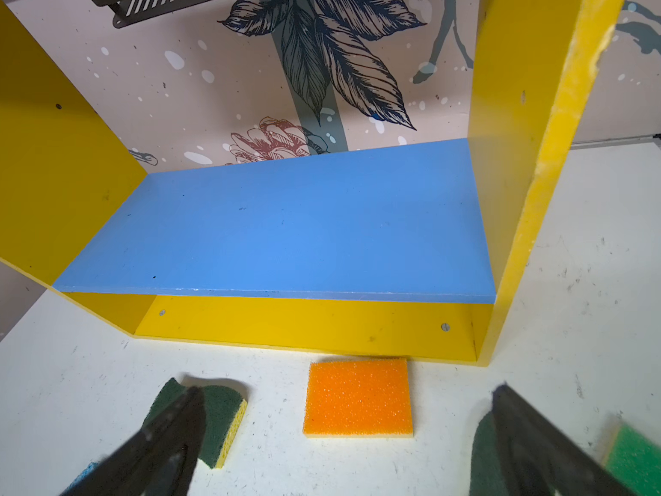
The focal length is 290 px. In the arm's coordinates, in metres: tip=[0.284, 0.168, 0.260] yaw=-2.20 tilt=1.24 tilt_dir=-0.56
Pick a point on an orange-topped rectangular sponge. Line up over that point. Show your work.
Orange-topped rectangular sponge: pixel (357, 391)
Going straight down, the gripper lands at: (403, 487)
Error right in the image: about -0.039 m
Error up in the image: about 0.076 m
Image right, in the arm's axes = (cos(yaw), sin(yaw)) = (cos(-2.20), sin(-2.20)) = (-0.589, -0.808)
Image up, in the arm's axes = (-sin(yaw), cos(yaw)) = (0.808, -0.589)
Move = error right * image right + error up * image up = -0.039 * (-0.589, -0.808) + 0.076 * (0.808, -0.589) = (0.084, -0.013) m
Goal = tip + move = (0.284, 0.168) + (0.084, -0.013) = (0.368, 0.155) m
Length of the move = sqrt(0.084^2 + (-0.013)^2) = 0.085 m
Lined up before the move (within 0.02 m)? 0.085 >= 0.02, so no
